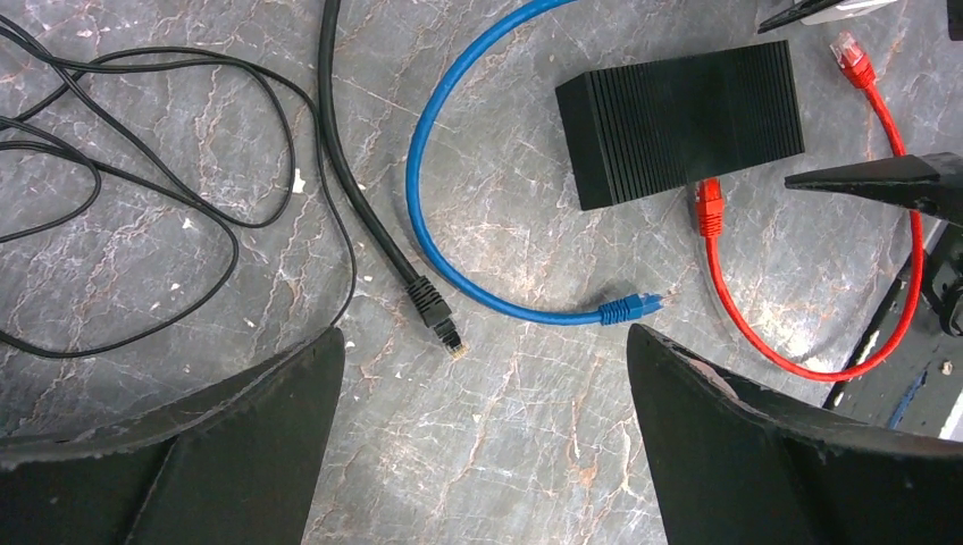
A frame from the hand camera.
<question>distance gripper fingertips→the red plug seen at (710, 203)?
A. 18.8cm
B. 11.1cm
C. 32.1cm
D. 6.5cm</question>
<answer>A. 18.8cm</answer>
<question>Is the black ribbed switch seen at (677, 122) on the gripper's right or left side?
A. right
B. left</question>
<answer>A. right</answer>
